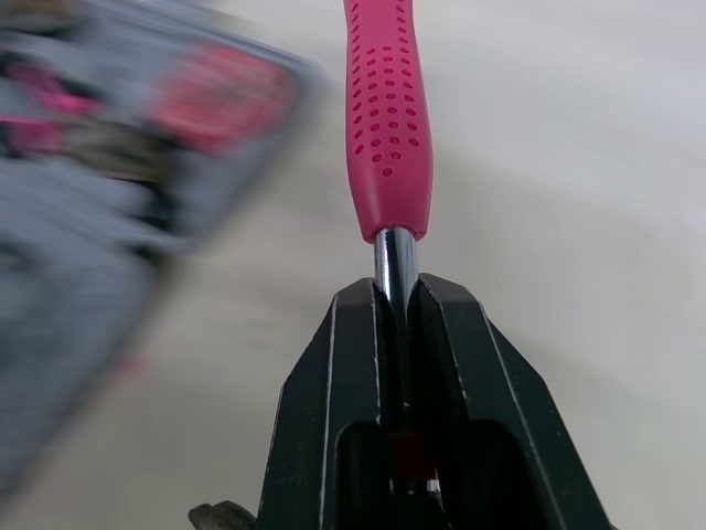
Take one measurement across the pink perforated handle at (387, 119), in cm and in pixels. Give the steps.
True size ~ 2.1 cm
Opposite edges: (346, 121), (426, 119)
Size in the image = sqrt((426 - 346)**2 + (121 - 119)**2) = 80 px
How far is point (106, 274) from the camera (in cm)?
15.7
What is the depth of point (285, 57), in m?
0.213
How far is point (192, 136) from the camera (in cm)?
19.2
